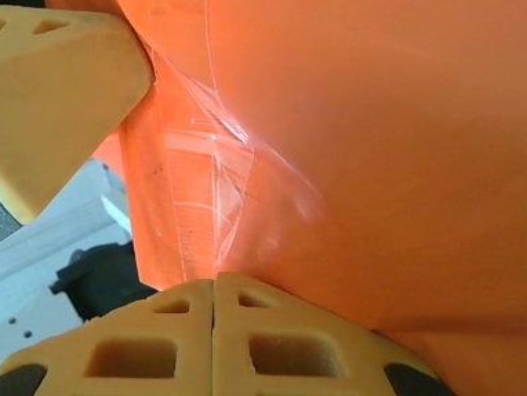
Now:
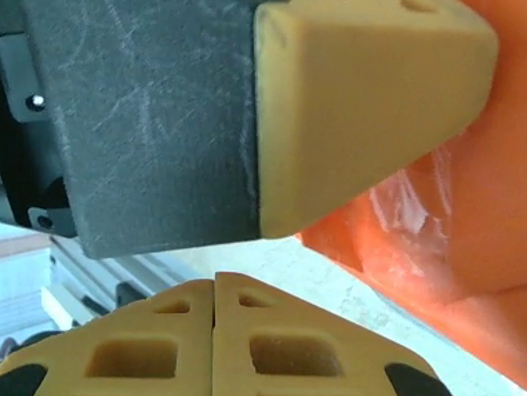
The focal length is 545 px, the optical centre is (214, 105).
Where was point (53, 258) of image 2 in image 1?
[106, 166]
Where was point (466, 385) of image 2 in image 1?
hidden
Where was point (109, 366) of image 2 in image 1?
on the gripper
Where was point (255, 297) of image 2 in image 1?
on the gripper
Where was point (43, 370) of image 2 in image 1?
on the gripper
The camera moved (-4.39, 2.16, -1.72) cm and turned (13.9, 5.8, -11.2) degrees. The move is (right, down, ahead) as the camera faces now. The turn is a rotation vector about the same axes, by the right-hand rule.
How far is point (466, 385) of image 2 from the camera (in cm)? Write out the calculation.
Same point in image 1: hidden, so can't triangulate
Depth by eye ≈ 25.5 cm
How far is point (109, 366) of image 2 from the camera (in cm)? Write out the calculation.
Same point in image 1: it moves with the camera, so can't triangulate
Depth by eye ≈ 7.3 cm
